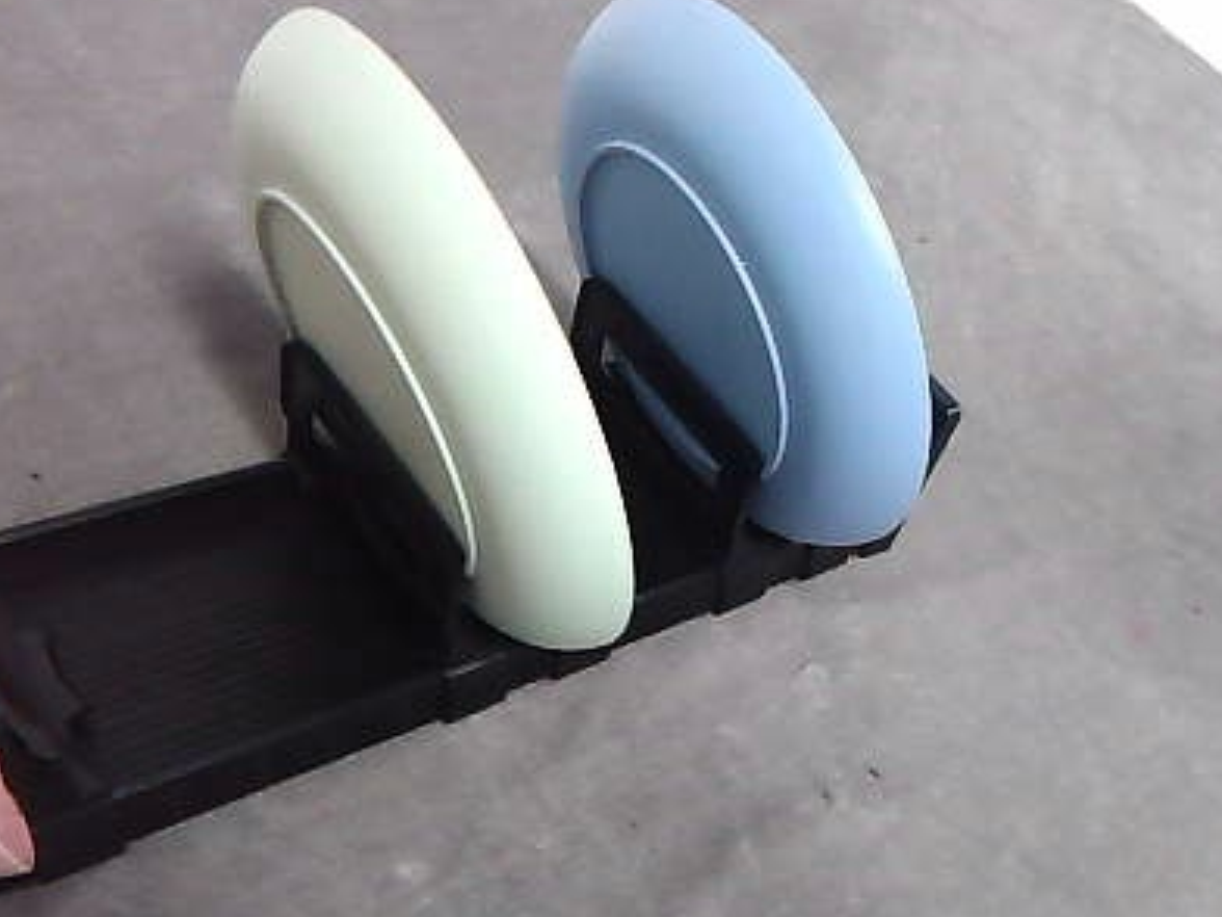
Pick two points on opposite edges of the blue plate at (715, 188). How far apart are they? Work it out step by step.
Actual span: about 18.1 cm
Edge pixels: (589, 25), (914, 498)
Span in pixels = sqrt((914 - 589)^2 + (498 - 25)^2) = 574 px
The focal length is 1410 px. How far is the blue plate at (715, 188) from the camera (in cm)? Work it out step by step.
Distance = focal length * actual span / span in pixels = 1410 * 18.1 / 574 = 44.5 cm
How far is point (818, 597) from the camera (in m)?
0.564
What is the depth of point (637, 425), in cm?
55.5
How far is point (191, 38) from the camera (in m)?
0.671
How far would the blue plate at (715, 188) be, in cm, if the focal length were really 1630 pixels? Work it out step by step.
Distance = focal length * actual span / span in pixels = 1630 * 18.1 / 574 = 51.4 cm
